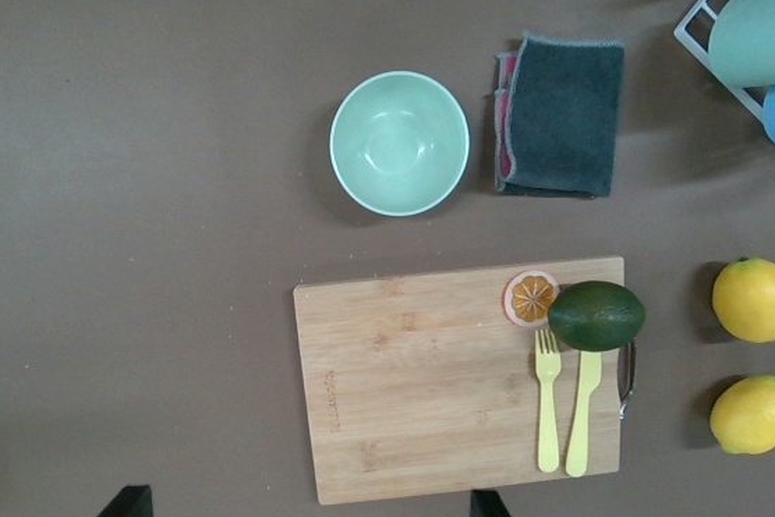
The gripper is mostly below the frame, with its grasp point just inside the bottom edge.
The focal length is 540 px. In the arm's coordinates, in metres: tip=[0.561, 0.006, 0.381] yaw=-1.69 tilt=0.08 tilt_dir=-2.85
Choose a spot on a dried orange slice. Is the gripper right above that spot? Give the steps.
Dried orange slice: pixel (533, 290)
Spot straight below the gripper: (325, 296)
Error right in the image ≈ 0.203 m
Error up in the image ≈ 0.003 m
Image right, in the arm's axes = (cos(yaw), sin(yaw)) = (cos(-1.69), sin(-1.69)) = (-0.119, -0.993)
Image up, in the arm's axes = (-sin(yaw), cos(yaw)) = (0.993, -0.119)
Move = error right × image right + error up × image up = 0.203 × (-0.119, -0.993) + 0.003 × (0.993, -0.119) = (-0.021, -0.202) m
Target = tip + move = (0.561, 0.006) + (-0.021, -0.202) = (0.540, -0.196) m
Distance to move = √((-0.021)² + (-0.202)²) = 0.203 m
Lined up (within 0.02 m)? 0.203 ≥ 0.02, so no
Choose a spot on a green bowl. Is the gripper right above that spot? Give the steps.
Green bowl: pixel (399, 135)
Spot straight below the gripper: (325, 296)
Error right in the image ≈ 0.072 m
Error up in the image ≈ 0.150 m
Image right, in the arm's axes = (cos(yaw), sin(yaw)) = (cos(-1.69), sin(-1.69)) = (-0.119, -0.993)
Image up, in the arm's axes = (-sin(yaw), cos(yaw)) = (0.993, -0.119)
Move = error right × image right + error up × image up = 0.072 × (-0.119, -0.993) + 0.150 × (0.993, -0.119) = (0.140, -0.089) m
Target = tip + move = (0.561, 0.006) + (0.140, -0.089) = (0.701, -0.083) m
Distance to move = √(0.140² + (-0.089)²) = 0.166 m
Lined up (within 0.02 m)? 0.166 ≥ 0.02, so no
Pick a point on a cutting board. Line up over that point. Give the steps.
Cutting board: pixel (418, 369)
Spot straight below the gripper: (325, 296)
Error right in the image ≈ 0.093 m
Error up in the image ≈ -0.078 m
Image right, in the arm's axes = (cos(yaw), sin(yaw)) = (cos(-1.69), sin(-1.69)) = (-0.119, -0.993)
Image up, in the arm's axes = (-sin(yaw), cos(yaw)) = (0.993, -0.119)
Move = error right × image right + error up × image up = 0.093 × (-0.119, -0.993) + (-0.078) × (0.993, -0.119) = (-0.089, -0.083) m
Target = tip + move = (0.561, 0.006) + (-0.089, -0.083) = (0.472, -0.077) m
Distance to move = √((-0.089)² + (-0.083)²) = 0.122 m
Already lined up (within 0.02 m)? 0.122 ≥ 0.02, so no
